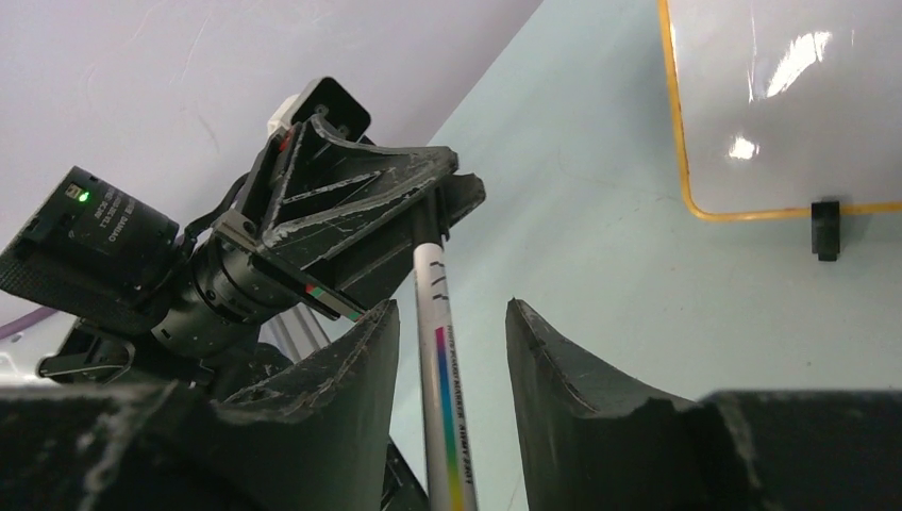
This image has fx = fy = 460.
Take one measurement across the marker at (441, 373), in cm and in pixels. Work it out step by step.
Actual size ~ 1.0 cm
Endpoints: (420, 376), (458, 372)
Size in the image = sqrt((458 - 420)**2 + (376 - 372)**2) = 38 px
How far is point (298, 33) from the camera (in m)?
0.57
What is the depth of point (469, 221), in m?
0.51
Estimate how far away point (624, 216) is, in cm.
38.9
